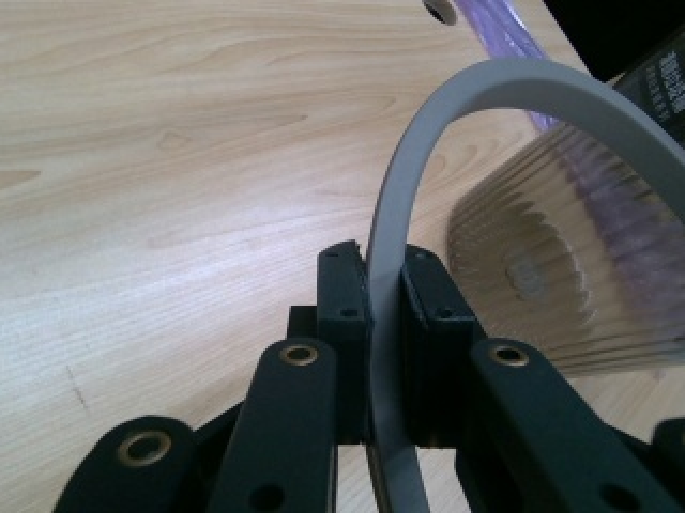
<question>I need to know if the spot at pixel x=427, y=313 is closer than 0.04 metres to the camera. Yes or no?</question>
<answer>no</answer>
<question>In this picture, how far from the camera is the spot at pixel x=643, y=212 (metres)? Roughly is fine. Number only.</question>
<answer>0.25</answer>
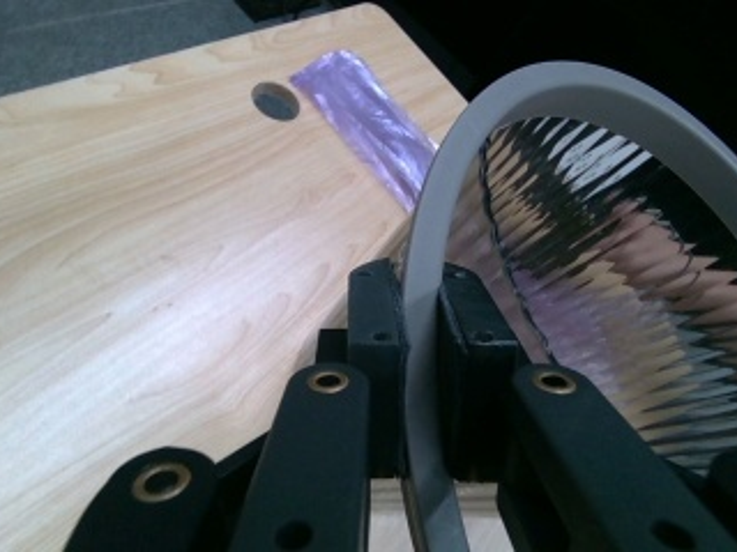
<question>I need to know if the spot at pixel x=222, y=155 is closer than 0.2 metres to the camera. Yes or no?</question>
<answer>no</answer>
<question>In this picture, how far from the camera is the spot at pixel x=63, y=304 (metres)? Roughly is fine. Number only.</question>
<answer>0.33</answer>
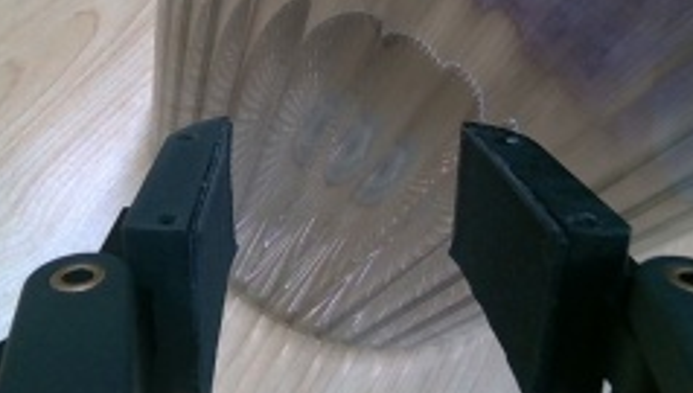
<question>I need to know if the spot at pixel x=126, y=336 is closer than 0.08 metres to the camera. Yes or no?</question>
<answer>yes</answer>
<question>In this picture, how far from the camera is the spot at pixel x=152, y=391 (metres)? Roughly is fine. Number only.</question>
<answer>0.08</answer>
